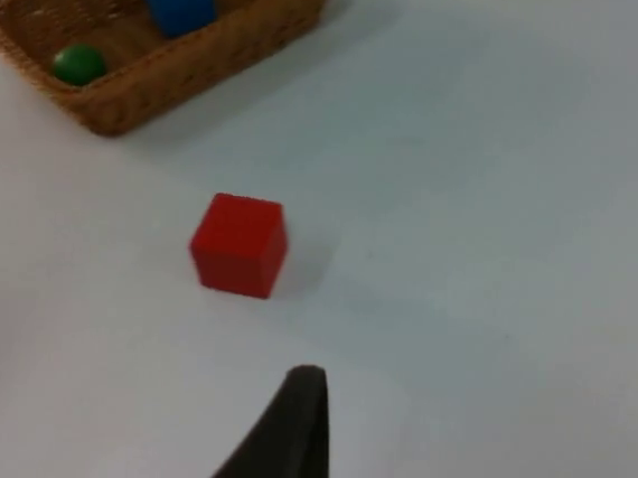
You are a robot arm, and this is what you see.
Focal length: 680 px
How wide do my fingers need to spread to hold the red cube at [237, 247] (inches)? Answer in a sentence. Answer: The true width of the red cube at [237, 247] is 2.6 in.
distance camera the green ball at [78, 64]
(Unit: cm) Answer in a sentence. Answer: The green ball at [78, 64] has a depth from the camera of 56.1 cm.
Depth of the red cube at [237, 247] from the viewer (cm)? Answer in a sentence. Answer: In this image, the depth of the red cube at [237, 247] is roughly 43.1 cm.
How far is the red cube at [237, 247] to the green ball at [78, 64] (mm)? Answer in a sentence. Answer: As the crow flies, the red cube at [237, 247] to the green ball at [78, 64] is 247 mm.
